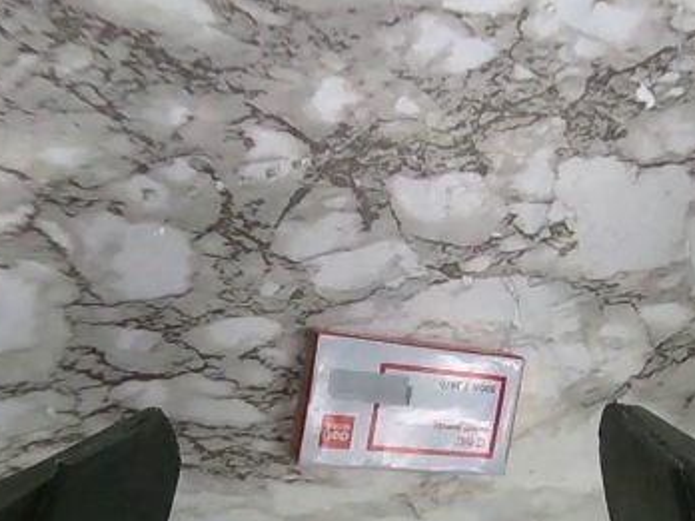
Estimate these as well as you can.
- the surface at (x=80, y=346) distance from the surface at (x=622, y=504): 147 mm.
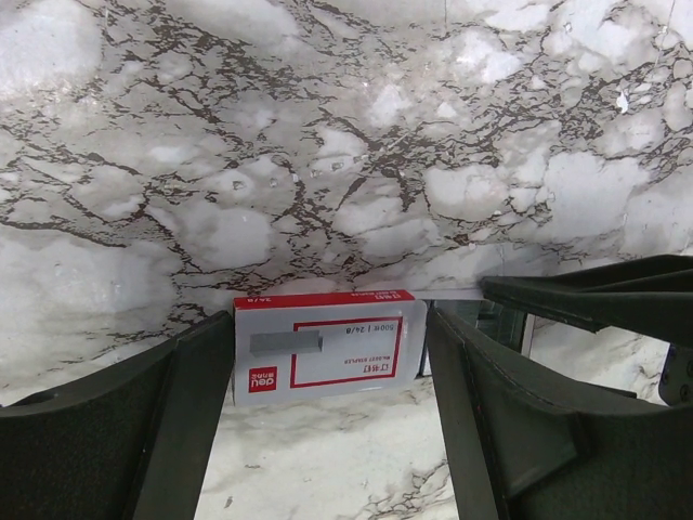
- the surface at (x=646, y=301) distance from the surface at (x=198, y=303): 145 mm.
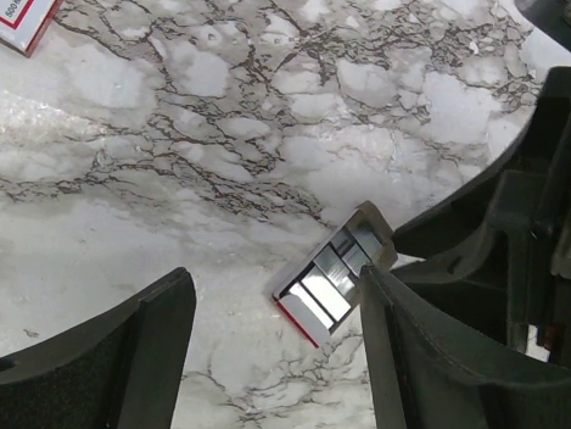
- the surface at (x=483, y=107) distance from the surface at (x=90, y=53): 230 mm.
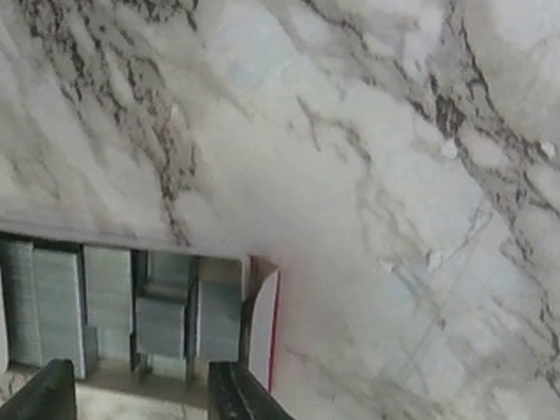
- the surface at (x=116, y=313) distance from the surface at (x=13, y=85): 59 mm.
